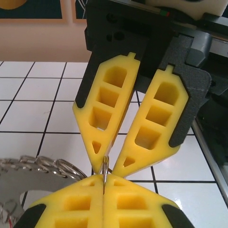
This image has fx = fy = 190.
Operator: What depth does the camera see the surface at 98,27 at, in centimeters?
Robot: 11.3 cm
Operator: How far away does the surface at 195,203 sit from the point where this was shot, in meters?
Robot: 0.282 m
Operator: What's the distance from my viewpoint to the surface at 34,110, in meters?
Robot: 0.411 m
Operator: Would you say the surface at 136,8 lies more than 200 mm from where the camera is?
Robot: No
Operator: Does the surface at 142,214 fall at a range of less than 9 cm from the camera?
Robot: Yes
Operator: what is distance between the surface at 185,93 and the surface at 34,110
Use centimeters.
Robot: 38.0 cm
